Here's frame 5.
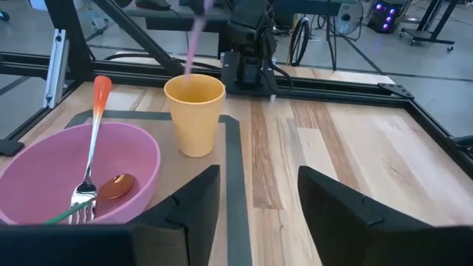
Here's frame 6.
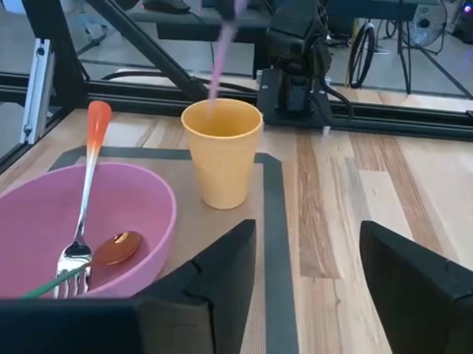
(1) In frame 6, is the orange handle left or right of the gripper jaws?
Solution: left
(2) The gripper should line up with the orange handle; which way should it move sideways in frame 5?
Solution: left
